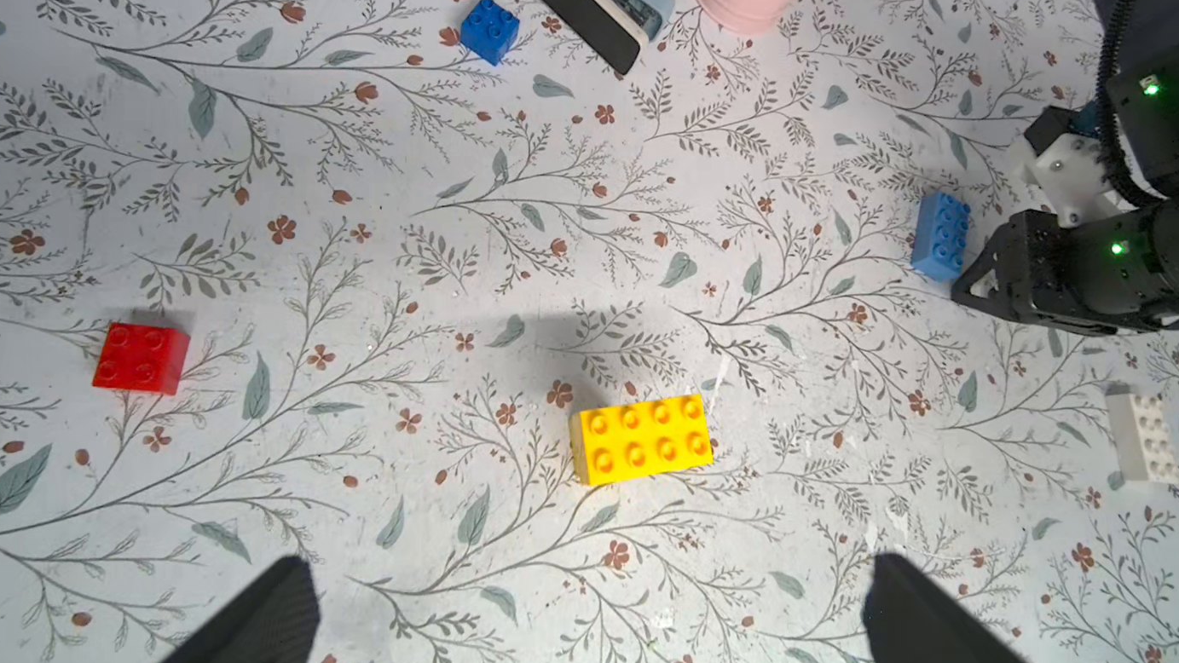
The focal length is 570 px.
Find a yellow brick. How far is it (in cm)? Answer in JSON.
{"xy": [652, 437], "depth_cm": 27.7}
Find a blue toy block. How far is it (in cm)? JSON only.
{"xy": [942, 213], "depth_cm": 46.9}
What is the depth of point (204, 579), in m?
0.294
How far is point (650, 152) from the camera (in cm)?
44.1
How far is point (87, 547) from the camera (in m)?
0.286
